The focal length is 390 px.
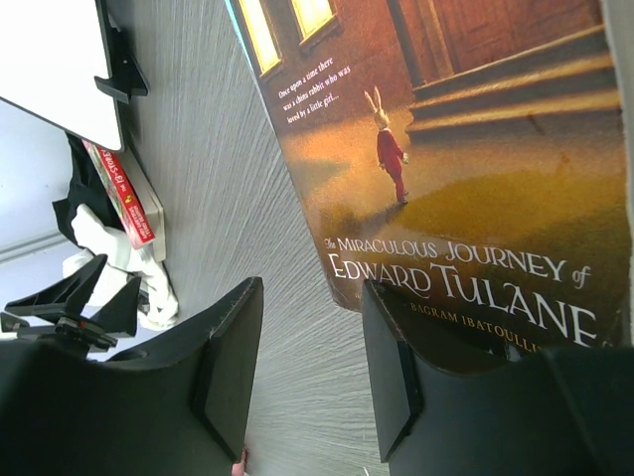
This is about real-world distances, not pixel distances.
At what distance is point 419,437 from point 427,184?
0.205 feet

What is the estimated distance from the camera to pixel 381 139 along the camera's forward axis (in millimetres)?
114

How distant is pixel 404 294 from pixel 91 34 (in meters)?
0.313

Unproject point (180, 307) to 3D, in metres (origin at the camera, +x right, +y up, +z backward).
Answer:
(-0.236, -0.120, -0.672)

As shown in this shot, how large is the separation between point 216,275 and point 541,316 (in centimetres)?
34.3

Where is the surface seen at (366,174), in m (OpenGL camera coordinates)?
(0.016, 0.021, -0.127)

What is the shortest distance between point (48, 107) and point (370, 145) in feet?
1.407

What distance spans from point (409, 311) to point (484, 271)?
0.022 meters

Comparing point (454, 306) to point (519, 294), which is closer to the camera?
point (519, 294)

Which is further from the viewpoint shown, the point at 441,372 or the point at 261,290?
the point at 261,290

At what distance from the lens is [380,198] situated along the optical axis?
125 millimetres

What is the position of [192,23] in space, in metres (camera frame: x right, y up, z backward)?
(-0.072, 0.125, -0.224)

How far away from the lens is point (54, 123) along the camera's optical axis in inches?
16.94

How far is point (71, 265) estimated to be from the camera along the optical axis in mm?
723

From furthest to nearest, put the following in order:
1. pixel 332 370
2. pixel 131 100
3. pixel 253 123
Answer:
pixel 131 100, pixel 332 370, pixel 253 123

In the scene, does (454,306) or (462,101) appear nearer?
(462,101)

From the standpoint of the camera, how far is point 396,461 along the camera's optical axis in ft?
0.297

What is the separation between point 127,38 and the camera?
331 mm

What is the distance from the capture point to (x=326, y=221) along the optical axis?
0.161m

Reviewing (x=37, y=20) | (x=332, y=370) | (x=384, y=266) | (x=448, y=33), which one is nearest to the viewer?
(x=448, y=33)

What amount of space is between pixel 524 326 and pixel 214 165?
23.8 centimetres

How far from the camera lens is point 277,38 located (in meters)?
0.138

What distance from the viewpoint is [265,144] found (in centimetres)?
20.8
